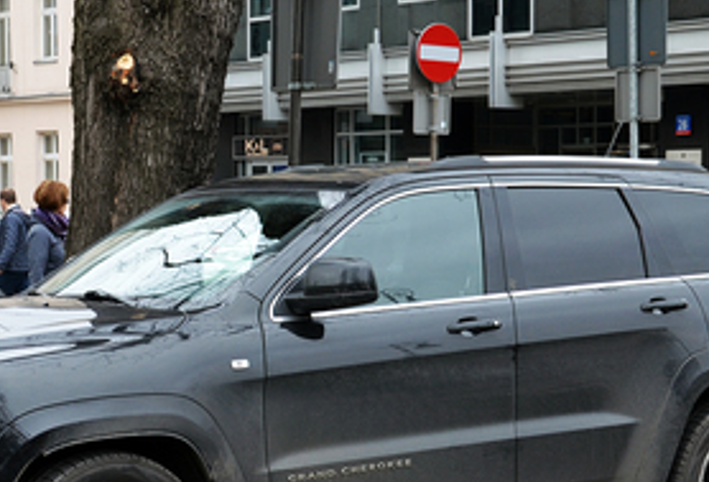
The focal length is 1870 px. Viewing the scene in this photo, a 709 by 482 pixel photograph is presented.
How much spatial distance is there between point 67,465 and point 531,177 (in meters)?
2.46

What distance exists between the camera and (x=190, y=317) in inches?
259

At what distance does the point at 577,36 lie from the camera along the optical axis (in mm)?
35721

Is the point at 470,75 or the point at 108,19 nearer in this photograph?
the point at 108,19

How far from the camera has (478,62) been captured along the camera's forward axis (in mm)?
37532

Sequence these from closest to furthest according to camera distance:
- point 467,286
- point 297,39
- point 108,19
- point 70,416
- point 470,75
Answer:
point 70,416 < point 467,286 < point 108,19 < point 297,39 < point 470,75

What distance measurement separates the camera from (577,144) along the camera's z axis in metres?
37.1

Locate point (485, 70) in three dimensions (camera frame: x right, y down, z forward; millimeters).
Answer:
(2582, -3354, 37274)

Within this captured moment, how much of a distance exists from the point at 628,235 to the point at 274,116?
115 ft

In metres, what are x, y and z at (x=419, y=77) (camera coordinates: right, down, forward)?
(0.54, -1.35, 15.72)

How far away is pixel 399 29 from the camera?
131 ft

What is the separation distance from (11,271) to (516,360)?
1074 cm

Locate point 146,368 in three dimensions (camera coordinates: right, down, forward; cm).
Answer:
(-70, 43, 627)

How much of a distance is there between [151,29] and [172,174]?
87 cm

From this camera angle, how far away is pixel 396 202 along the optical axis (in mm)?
7234

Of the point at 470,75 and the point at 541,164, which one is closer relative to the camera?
the point at 541,164

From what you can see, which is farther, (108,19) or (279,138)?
(279,138)

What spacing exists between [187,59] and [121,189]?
87 centimetres

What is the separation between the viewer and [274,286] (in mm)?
6732

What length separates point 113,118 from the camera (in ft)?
34.6

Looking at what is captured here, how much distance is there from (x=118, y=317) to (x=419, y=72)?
921 cm

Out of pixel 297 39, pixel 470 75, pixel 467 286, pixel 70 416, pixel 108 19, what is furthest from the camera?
pixel 470 75

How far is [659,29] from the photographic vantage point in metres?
17.9
